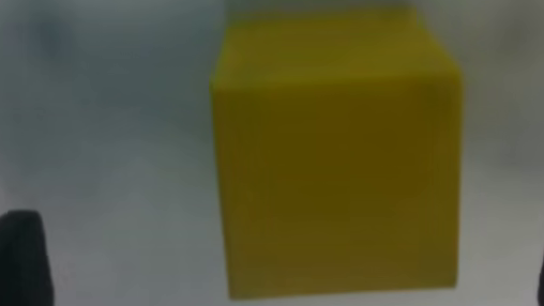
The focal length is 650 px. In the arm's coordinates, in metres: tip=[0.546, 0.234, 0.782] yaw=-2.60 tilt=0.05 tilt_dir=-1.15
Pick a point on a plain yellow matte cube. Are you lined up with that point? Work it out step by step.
Plain yellow matte cube: at (335, 153)
Spot straight below the gripper: (305, 229)
Gap right in the image: about 0.003 m
Gap up in the image: about 0.021 m
Image right, in the arm's axes = (cos(yaw), sin(yaw)) = (cos(-2.60), sin(-2.60)) = (-0.857, -0.516)
Image up, in the arm's axes = (-sin(yaw), cos(yaw)) = (0.516, -0.857)
Move = gap right * image right + gap up * image up = 0.003 * (-0.857, -0.516) + 0.021 * (0.516, -0.857) = (0.008, -0.020) m
Goal = tip + move = (0.546, 0.234) + (0.008, -0.020) = (0.554, 0.214) m
Length of the move = sqrt(0.008^2 + (-0.020)^2) = 0.022 m
Lined up (within 0.02 m)? 0.022 >= 0.02, so no
